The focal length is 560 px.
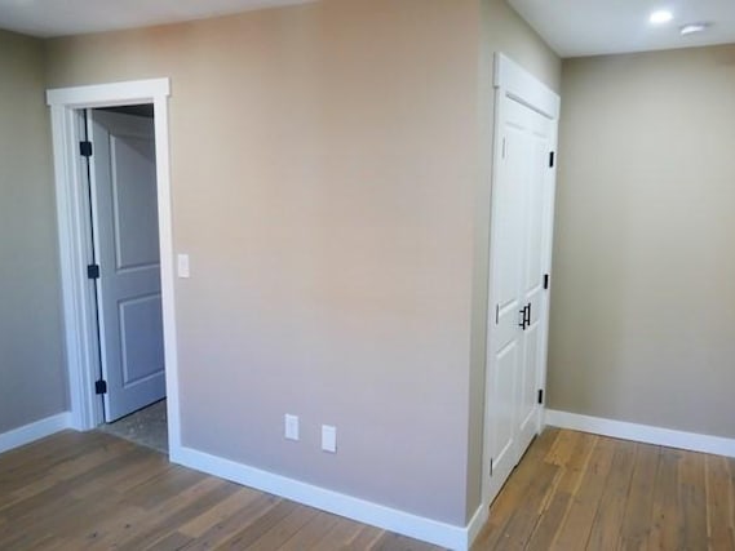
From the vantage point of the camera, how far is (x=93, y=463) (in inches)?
132

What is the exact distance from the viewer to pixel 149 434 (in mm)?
3723

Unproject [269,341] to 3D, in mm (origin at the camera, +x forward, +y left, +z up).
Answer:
(2908, 504, -339)

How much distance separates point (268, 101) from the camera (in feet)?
9.01

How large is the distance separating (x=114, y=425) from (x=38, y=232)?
1.36 meters

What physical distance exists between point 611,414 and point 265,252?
2484 millimetres

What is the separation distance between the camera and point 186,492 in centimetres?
303

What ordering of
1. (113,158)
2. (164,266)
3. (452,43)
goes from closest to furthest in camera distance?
(452,43)
(164,266)
(113,158)

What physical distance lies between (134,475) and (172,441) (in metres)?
0.26

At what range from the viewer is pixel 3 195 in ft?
11.0

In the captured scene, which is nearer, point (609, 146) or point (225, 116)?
point (225, 116)

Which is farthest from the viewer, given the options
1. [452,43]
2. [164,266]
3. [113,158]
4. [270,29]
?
[113,158]

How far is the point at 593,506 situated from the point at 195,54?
10.2 ft

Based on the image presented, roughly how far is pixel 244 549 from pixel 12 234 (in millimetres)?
2326

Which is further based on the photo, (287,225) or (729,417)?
(729,417)

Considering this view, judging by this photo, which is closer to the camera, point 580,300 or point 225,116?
point 225,116

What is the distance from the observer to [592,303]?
359 cm

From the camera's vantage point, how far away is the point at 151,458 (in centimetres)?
340

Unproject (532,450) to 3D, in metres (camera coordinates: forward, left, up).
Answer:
(3.47, -1.03, -1.10)

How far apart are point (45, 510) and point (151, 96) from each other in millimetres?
2214

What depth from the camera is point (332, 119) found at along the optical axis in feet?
8.46

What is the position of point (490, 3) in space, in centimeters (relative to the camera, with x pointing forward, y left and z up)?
(228, -50, 111)

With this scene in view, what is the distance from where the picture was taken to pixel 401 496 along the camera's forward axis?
103 inches
